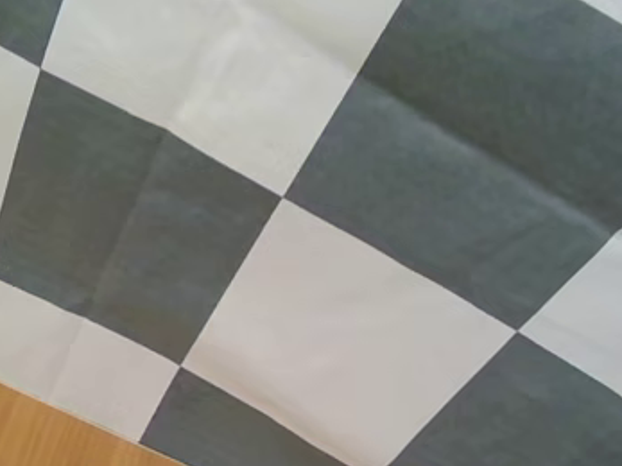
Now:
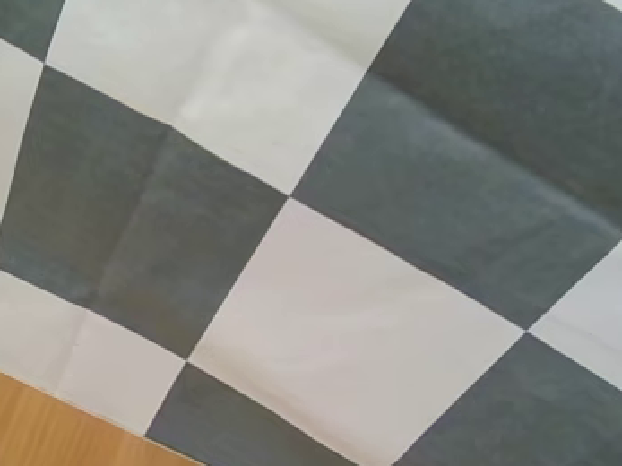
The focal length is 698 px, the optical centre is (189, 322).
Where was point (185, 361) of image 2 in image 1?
[179, 366]
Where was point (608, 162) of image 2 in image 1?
[595, 162]
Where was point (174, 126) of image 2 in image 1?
[169, 129]
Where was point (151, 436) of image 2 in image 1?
[145, 442]
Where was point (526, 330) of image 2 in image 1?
[516, 330]
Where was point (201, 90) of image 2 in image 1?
[194, 95]
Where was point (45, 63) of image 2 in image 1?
[41, 68]
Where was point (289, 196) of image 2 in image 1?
[282, 197]
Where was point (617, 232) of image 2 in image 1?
[604, 232]
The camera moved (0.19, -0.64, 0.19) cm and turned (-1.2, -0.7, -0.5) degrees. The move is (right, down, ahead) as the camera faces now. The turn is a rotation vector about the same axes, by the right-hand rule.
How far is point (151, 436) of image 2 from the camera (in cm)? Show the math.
Same point in image 1: (145, 442)
Lens distortion: small
Without the rotation = (145, 442) rotated by (1.2, 0.7, 0.5) degrees = (153, 427)
Shift in y = 427 - 436 = -9 px, too small to triangulate
Depth ≈ 53.7 cm
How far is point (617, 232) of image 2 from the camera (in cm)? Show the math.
Same point in image 1: (604, 232)
Lens distortion: small
Without the rotation = (604, 232) rotated by (1.2, 0.7, 0.5) degrees = (618, 220)
Shift in y = 220 - 232 = -12 px
Pixels from centre = 220 - 322 = -102 px
Depth = (focal length · move down - pixels from centre · move ahead) / shift = (698 · (-0.64) - (-102) · 0.19) / (-12) = (-446.72 - (-19.38)) / (-12) = -427.34 / (-12) = 35.6 cm
